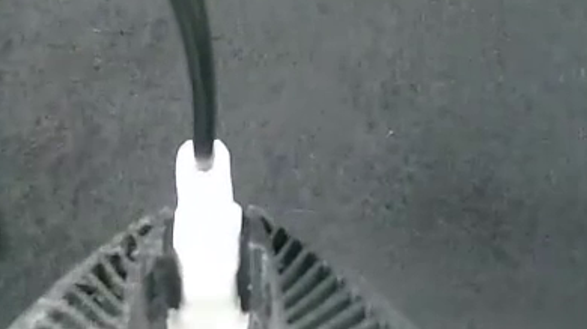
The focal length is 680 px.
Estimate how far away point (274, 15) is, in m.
0.229
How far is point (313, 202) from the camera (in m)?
0.214
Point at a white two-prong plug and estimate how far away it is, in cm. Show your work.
Location: (208, 269)
Edges: (173, 243), (240, 243)
Span in pixels = 240 - 173 = 67 px
Real span ≈ 1.2 cm
Distance = focal length · real span / span in pixels = 680 · 1.2 / 67 = 12.2 cm
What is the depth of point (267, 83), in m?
0.224
